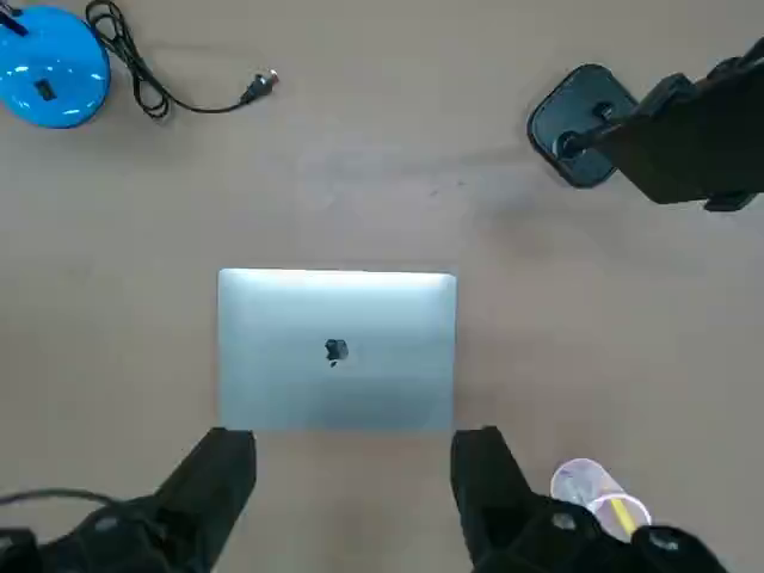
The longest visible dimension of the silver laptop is 30.7 centimetres.
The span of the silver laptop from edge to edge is 21.0 centimetres.
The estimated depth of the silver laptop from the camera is 60.1 centimetres.
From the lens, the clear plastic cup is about 60.0 centimetres away.
